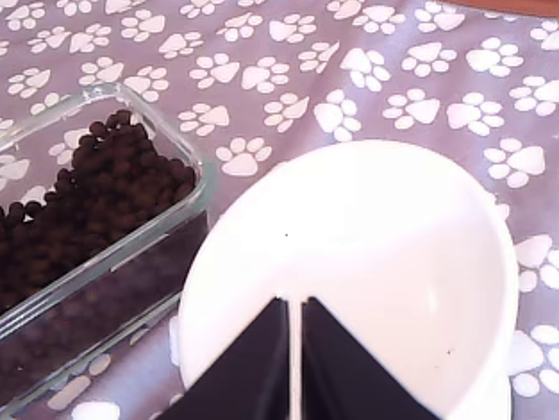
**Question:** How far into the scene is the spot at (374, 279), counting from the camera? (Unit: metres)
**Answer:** Estimated at 0.319 m.

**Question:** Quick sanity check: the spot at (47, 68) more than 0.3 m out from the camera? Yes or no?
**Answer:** Yes.

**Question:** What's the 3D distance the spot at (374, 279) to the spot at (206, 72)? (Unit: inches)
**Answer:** 9.8 in or so.

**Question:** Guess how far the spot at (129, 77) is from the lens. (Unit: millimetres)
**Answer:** The spot at (129, 77) sits about 536 mm away.

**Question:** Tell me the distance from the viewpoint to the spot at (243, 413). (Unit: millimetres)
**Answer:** 94 mm.

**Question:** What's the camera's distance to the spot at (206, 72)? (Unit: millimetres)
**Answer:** I'd say 523 mm.

